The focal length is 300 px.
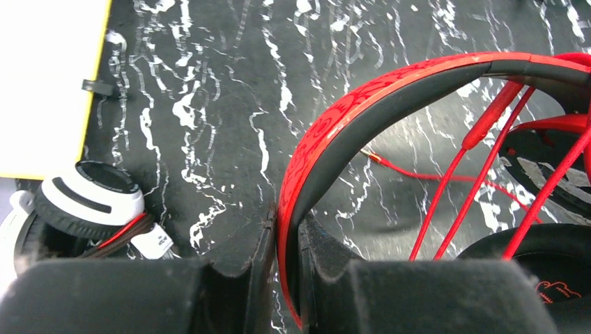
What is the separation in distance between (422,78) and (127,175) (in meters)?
0.345

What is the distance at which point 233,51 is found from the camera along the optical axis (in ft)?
1.170

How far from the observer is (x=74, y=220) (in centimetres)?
28.1

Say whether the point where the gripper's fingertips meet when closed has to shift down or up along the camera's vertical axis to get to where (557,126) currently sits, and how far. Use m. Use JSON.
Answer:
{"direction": "up", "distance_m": 0.037}

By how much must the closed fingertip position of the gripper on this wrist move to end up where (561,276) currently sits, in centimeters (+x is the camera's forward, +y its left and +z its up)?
(0.8, -14.6, -3.9)

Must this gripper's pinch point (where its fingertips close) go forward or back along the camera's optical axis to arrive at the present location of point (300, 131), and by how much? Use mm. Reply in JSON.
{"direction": "forward", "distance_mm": 193}

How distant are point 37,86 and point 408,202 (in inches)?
16.70

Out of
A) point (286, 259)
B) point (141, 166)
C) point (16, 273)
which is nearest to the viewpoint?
point (286, 259)

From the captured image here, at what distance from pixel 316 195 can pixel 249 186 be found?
243 mm

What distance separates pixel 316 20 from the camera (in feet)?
1.119

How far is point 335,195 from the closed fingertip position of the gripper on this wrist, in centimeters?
19.3

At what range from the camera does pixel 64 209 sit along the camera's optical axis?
279 millimetres

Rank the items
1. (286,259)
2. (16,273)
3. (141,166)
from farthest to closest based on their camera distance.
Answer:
(141,166) → (16,273) → (286,259)

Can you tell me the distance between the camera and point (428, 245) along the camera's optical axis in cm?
31.8

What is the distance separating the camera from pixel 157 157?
1.216 feet

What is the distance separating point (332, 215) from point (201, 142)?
0.576ft

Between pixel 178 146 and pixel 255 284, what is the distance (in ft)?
1.080

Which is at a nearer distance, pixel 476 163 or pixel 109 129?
pixel 476 163

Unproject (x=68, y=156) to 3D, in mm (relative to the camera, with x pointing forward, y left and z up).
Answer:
(355, 264, 16)

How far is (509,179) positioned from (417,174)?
3.63 inches

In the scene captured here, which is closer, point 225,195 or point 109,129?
point 225,195

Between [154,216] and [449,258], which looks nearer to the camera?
[449,258]

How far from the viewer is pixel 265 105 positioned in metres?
0.349

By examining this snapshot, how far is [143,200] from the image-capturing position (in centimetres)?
35.0

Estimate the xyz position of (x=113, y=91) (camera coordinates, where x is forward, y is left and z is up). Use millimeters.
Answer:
(380, 224, 100)

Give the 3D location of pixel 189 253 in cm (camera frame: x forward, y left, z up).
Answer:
(36.2, 12.1, -10.1)

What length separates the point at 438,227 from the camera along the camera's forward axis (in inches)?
12.49
